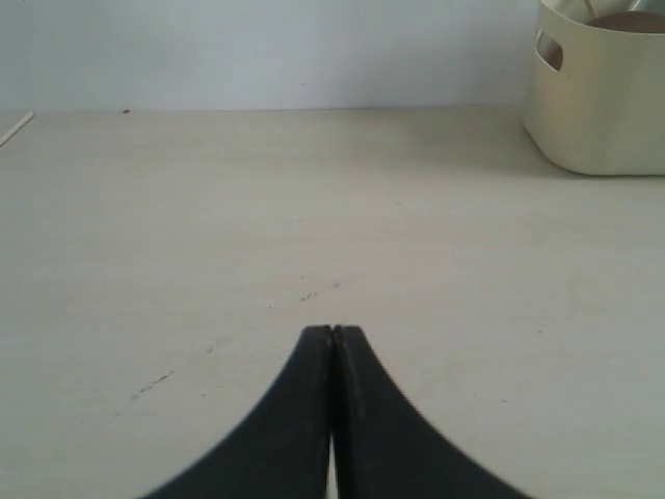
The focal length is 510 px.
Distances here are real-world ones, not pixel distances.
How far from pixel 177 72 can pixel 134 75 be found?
2.12 inches

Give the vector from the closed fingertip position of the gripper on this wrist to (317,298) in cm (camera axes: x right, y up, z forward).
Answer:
(-1.1, -2.2, 26.1)

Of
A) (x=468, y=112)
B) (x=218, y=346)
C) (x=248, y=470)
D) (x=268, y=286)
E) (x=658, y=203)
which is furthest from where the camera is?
(x=468, y=112)

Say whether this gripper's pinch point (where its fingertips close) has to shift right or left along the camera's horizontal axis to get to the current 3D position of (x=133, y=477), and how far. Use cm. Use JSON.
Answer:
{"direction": "left", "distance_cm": 10.6}

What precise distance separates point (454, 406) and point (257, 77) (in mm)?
481

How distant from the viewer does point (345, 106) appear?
2.202ft

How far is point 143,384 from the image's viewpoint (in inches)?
12.69

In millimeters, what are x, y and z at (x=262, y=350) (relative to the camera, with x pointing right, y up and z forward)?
(-45, -83, 341)

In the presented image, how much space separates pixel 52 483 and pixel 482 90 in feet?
1.980

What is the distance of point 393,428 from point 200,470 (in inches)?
1.10

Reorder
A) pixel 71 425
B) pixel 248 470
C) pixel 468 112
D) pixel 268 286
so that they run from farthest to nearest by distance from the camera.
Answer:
pixel 468 112 > pixel 268 286 > pixel 71 425 > pixel 248 470

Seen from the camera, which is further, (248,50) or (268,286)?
(248,50)

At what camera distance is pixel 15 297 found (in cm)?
38.9

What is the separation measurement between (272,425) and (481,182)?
0.471 meters

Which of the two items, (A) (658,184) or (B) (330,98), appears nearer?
(A) (658,184)

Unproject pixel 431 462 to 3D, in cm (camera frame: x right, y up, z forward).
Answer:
(1.3, -3.0, 6.6)

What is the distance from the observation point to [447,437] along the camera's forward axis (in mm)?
288

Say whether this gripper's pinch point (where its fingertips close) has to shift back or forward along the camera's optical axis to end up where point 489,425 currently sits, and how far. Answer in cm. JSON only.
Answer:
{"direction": "forward", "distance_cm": 17.3}

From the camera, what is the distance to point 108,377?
0.327m

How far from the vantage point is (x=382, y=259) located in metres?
0.417

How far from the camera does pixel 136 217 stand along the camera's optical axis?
47.3cm

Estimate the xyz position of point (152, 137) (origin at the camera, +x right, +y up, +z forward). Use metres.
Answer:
(-0.213, 0.105, 0.613)

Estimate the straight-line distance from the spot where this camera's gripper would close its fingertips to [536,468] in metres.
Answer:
0.209

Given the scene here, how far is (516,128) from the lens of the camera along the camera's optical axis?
24.09 inches

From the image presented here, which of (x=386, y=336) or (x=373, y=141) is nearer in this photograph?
(x=386, y=336)

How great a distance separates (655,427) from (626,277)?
0.444 feet

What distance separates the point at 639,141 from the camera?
484mm
